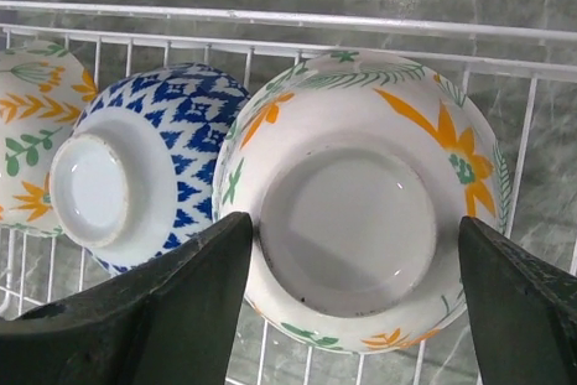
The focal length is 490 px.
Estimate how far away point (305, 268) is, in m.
0.144
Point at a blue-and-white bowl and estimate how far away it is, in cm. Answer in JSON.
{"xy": [133, 173], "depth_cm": 18.9}
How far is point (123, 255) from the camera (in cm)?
20.3
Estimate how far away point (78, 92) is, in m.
0.266
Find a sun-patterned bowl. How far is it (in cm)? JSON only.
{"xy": [358, 159], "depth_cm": 14.2}
